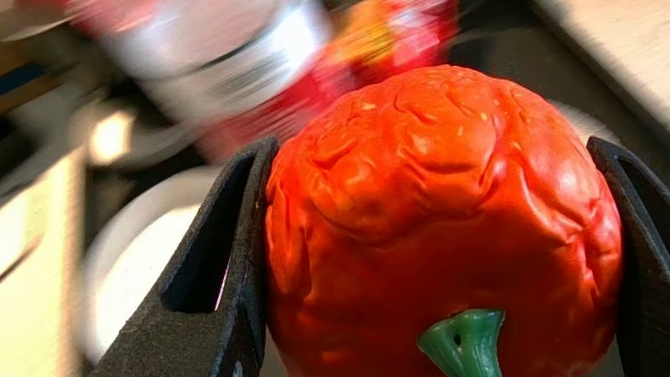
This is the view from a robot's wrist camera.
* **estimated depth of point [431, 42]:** 30.4 centimetres
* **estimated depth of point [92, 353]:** 30.1 centimetres
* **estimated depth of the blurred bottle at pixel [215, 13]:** 18.8 centimetres
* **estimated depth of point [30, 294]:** 35.5 centimetres
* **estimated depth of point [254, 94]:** 20.9 centimetres
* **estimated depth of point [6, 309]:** 35.4 centimetres
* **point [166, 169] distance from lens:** 37.2 centimetres
